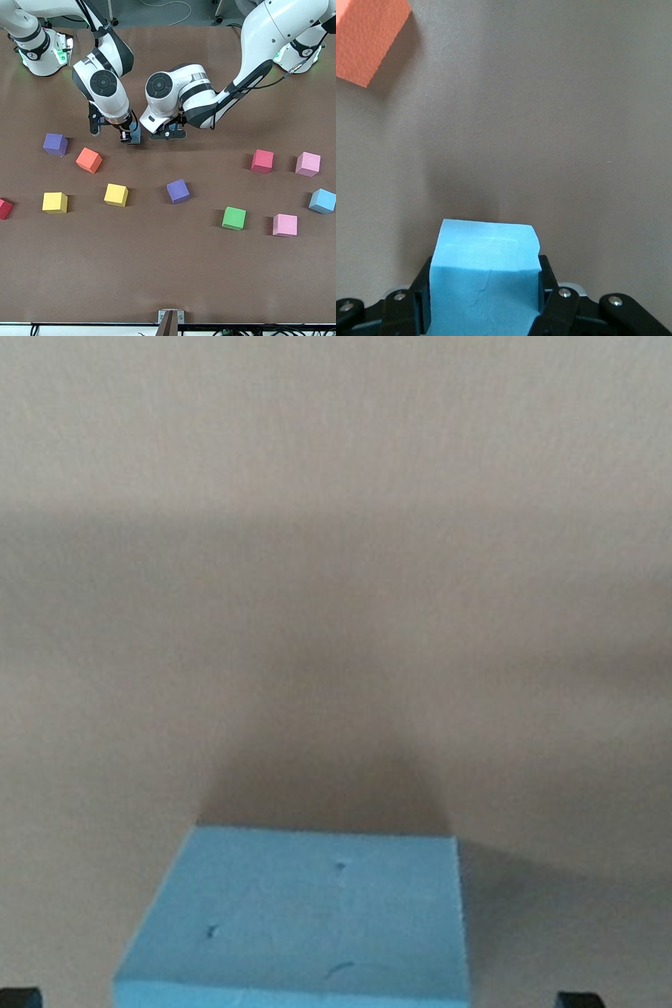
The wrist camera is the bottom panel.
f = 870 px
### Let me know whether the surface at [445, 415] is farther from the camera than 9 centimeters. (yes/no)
yes

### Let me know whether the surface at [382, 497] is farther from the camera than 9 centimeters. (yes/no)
yes

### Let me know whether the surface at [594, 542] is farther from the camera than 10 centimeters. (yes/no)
yes

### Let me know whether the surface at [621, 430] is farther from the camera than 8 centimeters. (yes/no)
yes

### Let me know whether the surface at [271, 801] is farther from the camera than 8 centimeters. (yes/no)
yes

